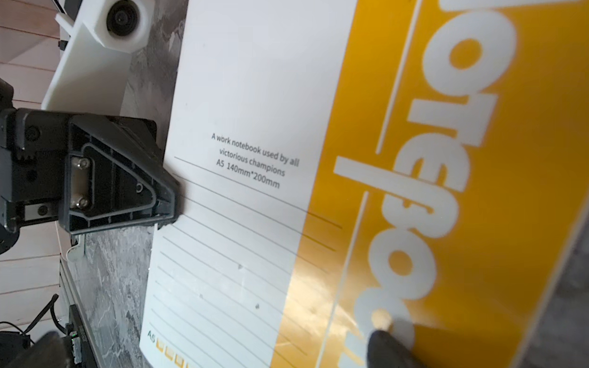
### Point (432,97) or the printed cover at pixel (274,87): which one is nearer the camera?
point (432,97)

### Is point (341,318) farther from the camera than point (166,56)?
nope

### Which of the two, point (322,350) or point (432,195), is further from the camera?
point (322,350)

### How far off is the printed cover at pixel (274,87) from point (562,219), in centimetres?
around 9.0 centimetres

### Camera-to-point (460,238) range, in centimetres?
around 9.3 centimetres

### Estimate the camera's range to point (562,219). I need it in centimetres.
around 8.1 centimetres

